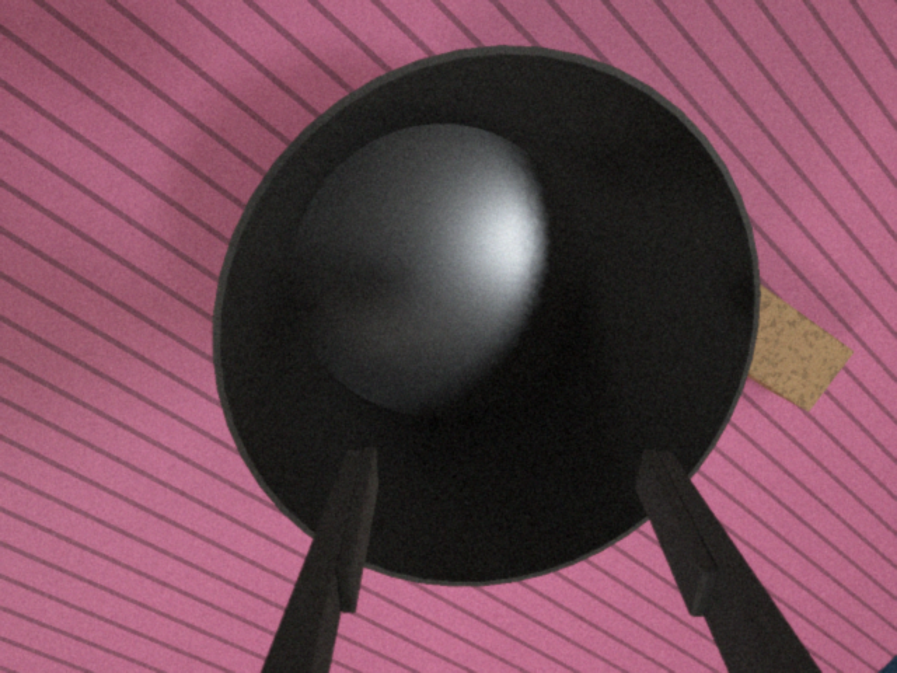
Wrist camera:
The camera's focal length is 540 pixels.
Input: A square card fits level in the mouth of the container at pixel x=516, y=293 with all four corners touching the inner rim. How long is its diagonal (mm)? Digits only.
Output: 112
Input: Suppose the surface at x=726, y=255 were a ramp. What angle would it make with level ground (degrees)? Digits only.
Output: 89
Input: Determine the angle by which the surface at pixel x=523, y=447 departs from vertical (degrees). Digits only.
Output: 5
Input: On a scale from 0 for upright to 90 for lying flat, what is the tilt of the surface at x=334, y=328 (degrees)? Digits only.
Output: 90
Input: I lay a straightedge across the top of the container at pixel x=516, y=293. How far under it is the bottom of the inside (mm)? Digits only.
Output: 79
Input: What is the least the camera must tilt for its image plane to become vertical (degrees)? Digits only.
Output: 70
